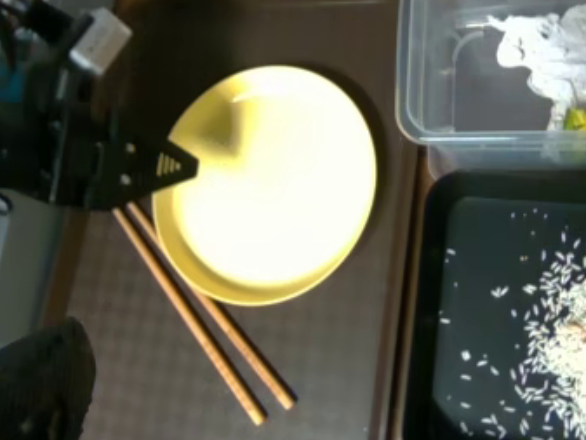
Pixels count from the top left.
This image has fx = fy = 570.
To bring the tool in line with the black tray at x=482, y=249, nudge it right.
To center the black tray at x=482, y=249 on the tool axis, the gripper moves 8.0 cm right and 14.4 cm down.
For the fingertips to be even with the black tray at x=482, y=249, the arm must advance 25.8 cm.
